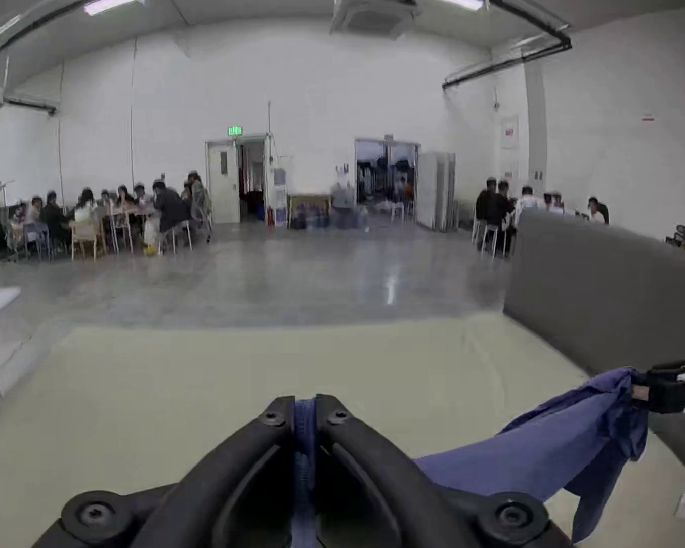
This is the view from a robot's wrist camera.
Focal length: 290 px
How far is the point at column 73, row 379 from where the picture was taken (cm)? 59.3 centimeters.
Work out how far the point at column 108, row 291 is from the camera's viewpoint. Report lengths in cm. 238.6 centimeters.
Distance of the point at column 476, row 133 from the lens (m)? 6.809 meters.
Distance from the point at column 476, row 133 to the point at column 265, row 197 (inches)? 231.6 inches.
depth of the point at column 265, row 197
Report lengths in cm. 623.0 centimeters.
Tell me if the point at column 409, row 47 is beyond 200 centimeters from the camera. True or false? True.
